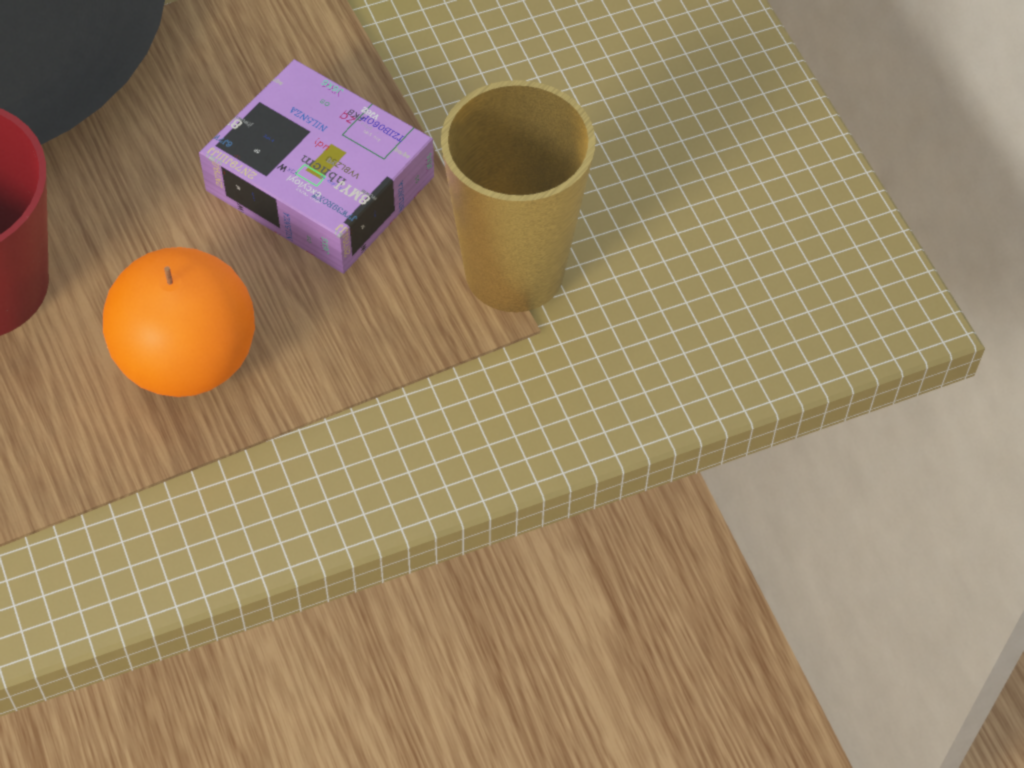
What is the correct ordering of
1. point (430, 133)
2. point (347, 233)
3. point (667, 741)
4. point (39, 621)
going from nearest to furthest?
point (39, 621)
point (347, 233)
point (430, 133)
point (667, 741)

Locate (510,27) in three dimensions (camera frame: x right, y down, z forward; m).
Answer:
(-0.001, -0.182, 1.016)

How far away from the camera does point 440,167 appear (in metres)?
0.96

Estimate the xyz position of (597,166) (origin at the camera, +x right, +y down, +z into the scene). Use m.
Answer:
(0.042, -0.106, 0.969)

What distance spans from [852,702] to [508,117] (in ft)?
2.75

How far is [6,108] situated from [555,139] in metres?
0.28

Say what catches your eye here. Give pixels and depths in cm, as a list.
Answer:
- box (318, 165): 92.5 cm

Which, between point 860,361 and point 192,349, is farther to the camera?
point 860,361

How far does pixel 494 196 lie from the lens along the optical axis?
833 mm

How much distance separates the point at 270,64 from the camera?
3.271ft

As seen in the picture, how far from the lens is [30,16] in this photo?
3.301 ft

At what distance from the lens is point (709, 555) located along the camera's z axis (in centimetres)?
173.2

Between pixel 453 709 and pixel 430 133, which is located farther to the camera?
pixel 453 709

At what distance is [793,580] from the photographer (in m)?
1.62

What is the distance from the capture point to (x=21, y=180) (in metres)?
0.90

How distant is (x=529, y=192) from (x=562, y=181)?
0.03 meters

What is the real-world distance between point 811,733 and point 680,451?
32.34 inches

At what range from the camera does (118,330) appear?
854 mm
